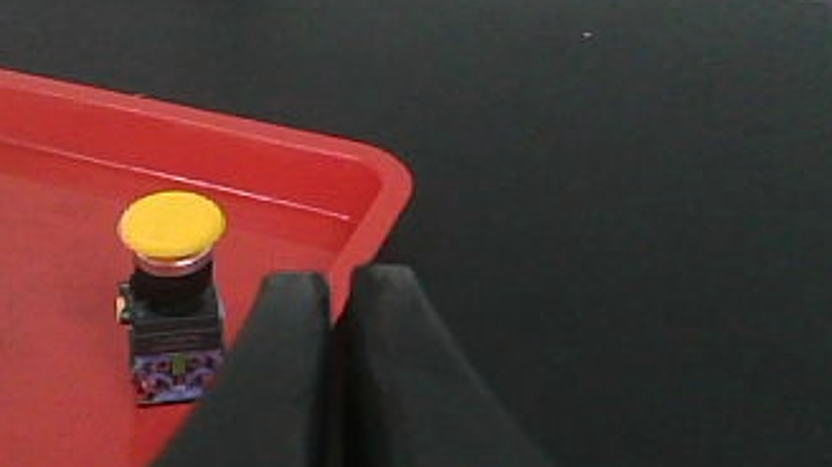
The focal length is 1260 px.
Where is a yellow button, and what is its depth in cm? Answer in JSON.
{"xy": [171, 227], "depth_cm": 46.0}
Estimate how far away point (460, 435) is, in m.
0.086
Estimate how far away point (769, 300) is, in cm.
55.5
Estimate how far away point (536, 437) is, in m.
0.477
